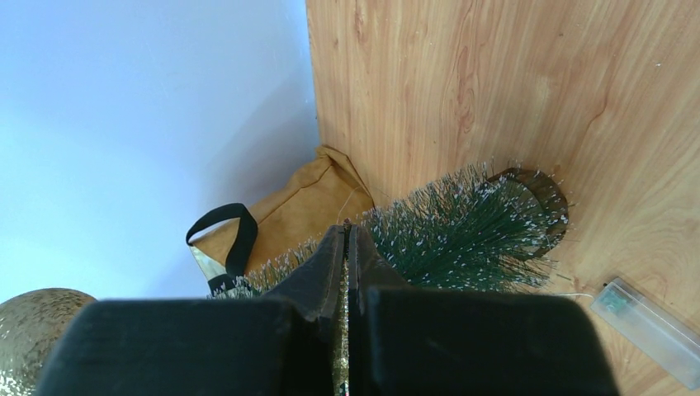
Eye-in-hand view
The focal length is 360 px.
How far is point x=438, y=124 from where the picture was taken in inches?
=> 15.3 in
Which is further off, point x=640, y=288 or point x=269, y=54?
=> Point x=269, y=54
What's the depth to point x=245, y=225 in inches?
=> 20.8 in
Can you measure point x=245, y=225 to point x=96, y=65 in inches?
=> 11.6 in
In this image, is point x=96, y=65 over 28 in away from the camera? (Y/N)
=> N
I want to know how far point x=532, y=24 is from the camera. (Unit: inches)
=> 10.3 in
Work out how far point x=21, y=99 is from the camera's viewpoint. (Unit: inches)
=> 17.9 in
